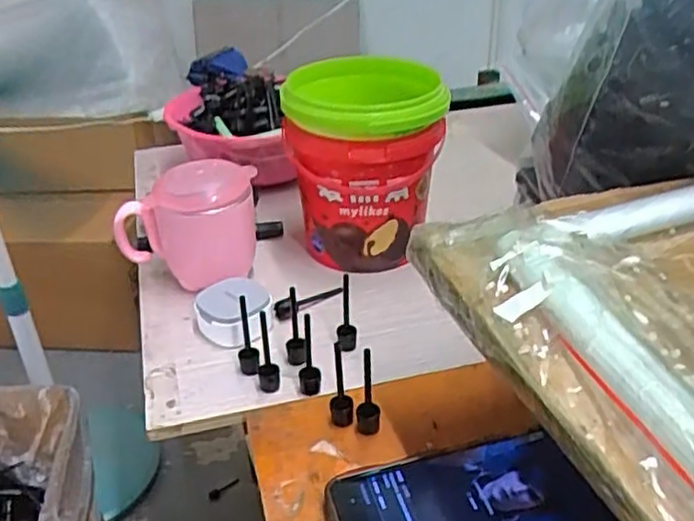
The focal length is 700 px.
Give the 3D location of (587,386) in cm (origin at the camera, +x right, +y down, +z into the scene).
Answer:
(9.5, 5.0, 27.7)

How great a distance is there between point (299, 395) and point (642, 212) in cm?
24.9

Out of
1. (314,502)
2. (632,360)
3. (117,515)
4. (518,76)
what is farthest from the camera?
(117,515)

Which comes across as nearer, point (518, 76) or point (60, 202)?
point (518, 76)

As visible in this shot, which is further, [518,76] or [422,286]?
[518,76]

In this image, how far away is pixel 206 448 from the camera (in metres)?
1.371

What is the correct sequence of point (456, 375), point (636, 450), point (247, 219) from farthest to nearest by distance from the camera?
point (247, 219) → point (456, 375) → point (636, 450)

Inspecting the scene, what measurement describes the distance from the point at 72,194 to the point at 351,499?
1.349m

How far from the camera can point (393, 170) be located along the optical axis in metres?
0.547

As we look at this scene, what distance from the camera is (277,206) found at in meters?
0.711

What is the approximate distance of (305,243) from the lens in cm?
65.0

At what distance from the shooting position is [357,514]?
1.249 ft

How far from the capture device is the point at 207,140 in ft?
2.252

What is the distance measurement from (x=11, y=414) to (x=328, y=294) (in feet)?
1.787

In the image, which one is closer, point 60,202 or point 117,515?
point 117,515

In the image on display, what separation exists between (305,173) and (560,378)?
1.102 feet

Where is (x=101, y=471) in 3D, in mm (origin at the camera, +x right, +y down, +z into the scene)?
(-486, 417, 1382)

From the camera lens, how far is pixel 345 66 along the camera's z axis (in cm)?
60.8

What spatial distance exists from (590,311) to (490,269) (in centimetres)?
6.0

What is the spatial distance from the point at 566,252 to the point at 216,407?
10.13 inches

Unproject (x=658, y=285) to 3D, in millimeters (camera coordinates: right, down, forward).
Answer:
(147, 12, 331)

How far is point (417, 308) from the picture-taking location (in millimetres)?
560

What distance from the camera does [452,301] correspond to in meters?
0.353
